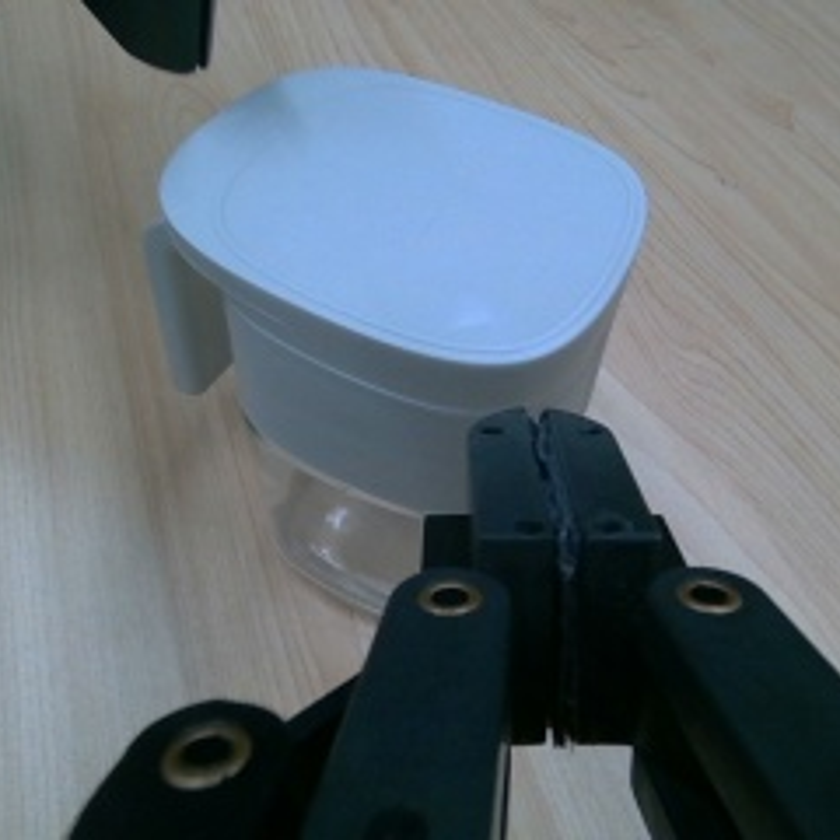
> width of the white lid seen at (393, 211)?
Width-wise, the white lid seen at (393, 211) comes in at 8.5 cm.
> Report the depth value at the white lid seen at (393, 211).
Relative to the camera, the white lid seen at (393, 211) sits at a depth of 14.0 cm.
